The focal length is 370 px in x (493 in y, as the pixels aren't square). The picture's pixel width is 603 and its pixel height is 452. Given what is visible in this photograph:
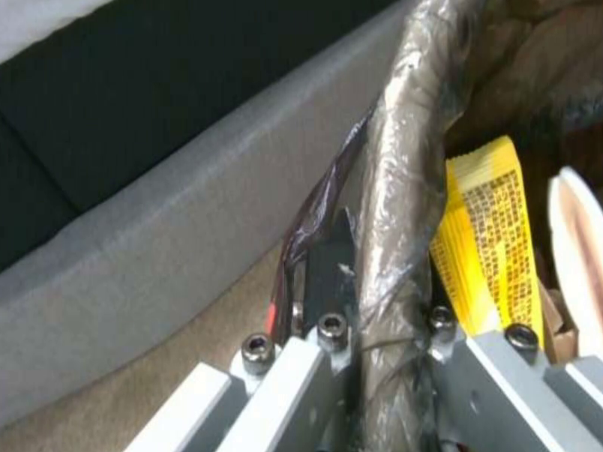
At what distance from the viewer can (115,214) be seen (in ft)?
1.157

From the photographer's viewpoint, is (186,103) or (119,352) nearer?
(186,103)

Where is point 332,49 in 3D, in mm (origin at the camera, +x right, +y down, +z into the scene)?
(33, -142, 390)

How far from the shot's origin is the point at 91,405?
46.2 centimetres

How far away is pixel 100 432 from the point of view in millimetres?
449

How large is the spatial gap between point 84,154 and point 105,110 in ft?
0.124

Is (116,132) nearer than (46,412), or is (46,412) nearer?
(116,132)

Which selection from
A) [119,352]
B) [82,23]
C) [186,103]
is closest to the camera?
[82,23]

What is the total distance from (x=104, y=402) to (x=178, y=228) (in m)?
0.220

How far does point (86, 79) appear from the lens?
0.286 metres

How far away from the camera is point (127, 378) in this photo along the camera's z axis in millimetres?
469

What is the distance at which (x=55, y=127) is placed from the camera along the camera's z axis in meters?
0.295

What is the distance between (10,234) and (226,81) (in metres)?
0.216

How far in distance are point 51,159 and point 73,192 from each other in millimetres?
31

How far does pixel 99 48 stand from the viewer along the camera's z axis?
0.915ft

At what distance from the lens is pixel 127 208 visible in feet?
1.164

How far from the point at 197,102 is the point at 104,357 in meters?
0.269

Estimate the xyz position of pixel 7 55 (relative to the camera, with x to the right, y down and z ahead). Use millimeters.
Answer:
(-200, -87, 252)

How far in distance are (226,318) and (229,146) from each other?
19.1 centimetres

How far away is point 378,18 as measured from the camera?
401 mm

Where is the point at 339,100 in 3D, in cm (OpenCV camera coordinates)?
(4.4, -10.9, 42.2)

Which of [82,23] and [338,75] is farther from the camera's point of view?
[338,75]

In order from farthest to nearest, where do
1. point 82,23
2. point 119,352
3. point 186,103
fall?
point 119,352 → point 186,103 → point 82,23
